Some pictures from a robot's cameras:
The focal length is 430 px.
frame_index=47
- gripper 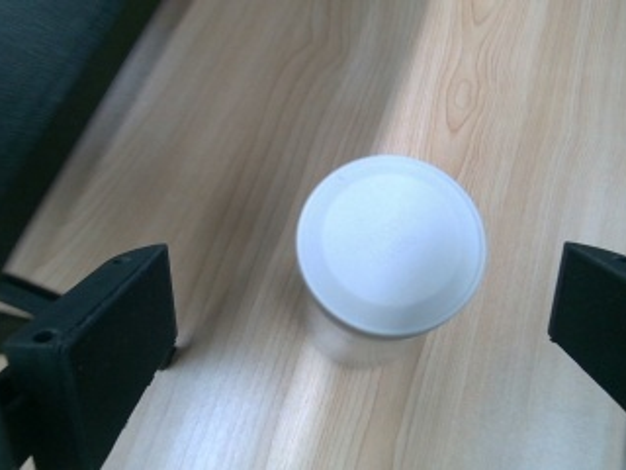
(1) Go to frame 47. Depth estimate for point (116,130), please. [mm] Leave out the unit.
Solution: 412
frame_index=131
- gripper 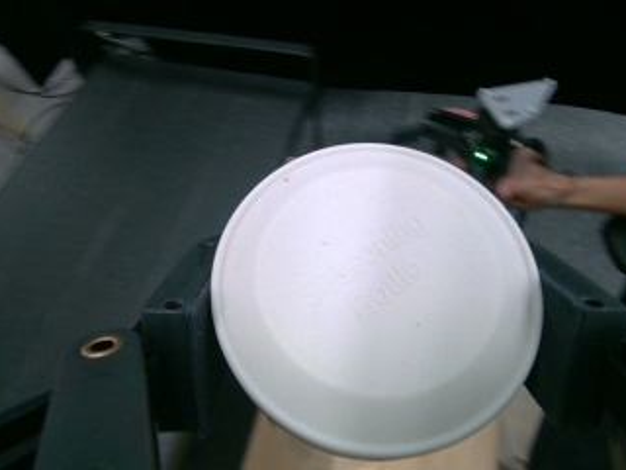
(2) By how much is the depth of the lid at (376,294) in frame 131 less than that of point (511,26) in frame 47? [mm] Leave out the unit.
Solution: 356
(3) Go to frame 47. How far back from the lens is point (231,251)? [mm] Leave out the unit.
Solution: 368
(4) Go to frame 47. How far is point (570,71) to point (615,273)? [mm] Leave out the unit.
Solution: 429
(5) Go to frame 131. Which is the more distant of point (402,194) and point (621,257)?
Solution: point (621,257)
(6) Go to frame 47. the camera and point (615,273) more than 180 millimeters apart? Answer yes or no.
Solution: no
